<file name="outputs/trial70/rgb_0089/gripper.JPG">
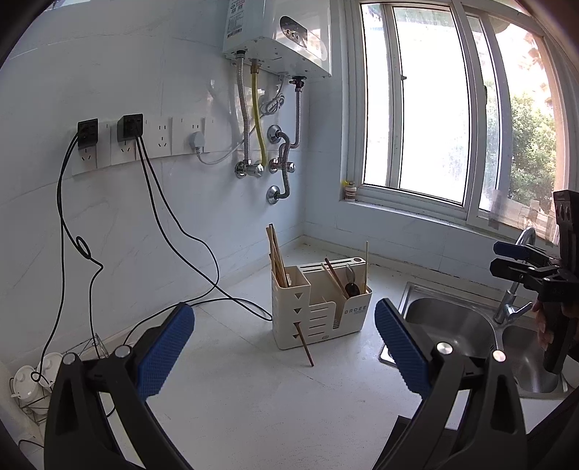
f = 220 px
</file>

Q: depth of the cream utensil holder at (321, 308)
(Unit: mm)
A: 423
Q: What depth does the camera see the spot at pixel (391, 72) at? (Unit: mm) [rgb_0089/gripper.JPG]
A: 654
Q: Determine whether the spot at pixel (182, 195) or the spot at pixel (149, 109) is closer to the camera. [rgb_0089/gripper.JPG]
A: spot at pixel (149, 109)
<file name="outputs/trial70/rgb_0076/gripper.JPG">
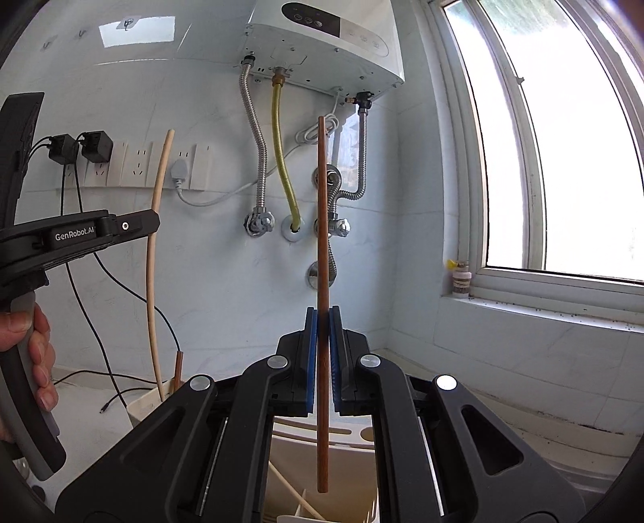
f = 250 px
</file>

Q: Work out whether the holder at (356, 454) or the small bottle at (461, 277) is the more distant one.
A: small bottle
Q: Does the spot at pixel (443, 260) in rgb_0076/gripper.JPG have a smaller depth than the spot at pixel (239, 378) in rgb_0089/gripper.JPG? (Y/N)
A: N
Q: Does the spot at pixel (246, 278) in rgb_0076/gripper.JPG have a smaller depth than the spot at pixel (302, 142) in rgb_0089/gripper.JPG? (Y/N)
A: Y
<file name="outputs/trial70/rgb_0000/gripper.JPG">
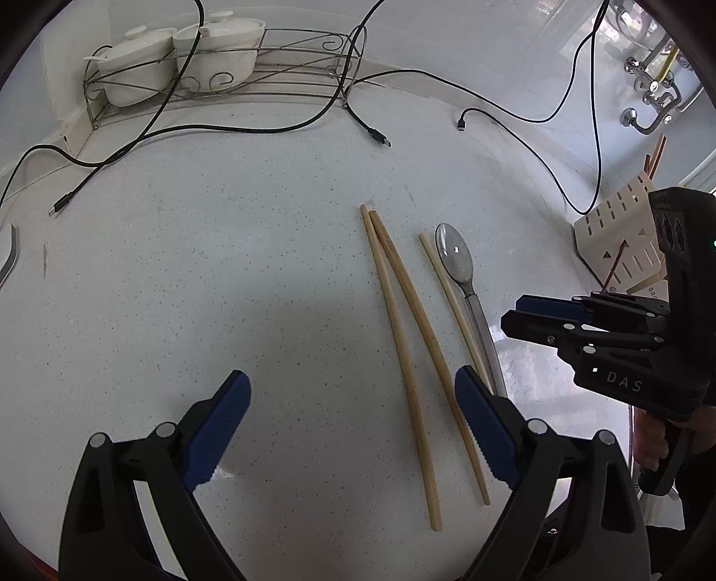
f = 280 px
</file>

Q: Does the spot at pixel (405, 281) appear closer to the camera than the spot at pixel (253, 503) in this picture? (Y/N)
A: N
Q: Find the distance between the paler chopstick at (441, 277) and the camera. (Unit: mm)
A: 200
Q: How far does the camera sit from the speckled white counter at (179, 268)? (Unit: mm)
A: 149
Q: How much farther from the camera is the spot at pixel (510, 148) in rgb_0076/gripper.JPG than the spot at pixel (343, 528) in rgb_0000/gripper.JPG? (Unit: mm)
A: 293
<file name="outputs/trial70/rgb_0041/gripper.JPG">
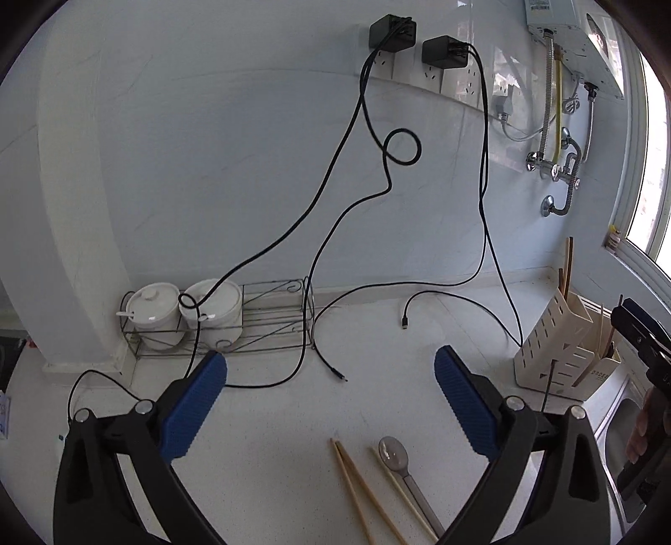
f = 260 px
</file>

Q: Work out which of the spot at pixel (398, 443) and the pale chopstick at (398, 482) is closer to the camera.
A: pale chopstick at (398, 482)
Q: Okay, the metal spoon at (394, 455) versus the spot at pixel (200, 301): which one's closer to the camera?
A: metal spoon at (394, 455)
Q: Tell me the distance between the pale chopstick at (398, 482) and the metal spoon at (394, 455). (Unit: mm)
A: 37
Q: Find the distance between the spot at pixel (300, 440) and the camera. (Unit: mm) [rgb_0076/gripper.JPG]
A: 144
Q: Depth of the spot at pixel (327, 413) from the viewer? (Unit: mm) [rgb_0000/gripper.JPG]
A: 146
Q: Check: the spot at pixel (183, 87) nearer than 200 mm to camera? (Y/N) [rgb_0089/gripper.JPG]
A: N
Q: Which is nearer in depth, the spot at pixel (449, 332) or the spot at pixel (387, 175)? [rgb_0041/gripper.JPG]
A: spot at pixel (387, 175)
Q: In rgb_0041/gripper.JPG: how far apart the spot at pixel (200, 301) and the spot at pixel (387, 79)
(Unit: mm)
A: 413
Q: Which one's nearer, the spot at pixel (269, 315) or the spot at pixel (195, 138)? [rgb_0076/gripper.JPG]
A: spot at pixel (195, 138)
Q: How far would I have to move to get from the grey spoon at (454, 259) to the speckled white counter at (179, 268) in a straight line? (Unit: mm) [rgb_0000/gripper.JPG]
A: 197
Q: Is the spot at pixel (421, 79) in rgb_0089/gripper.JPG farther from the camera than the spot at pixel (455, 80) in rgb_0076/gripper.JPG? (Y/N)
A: Y
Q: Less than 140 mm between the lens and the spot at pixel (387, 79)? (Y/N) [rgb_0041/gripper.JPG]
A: N
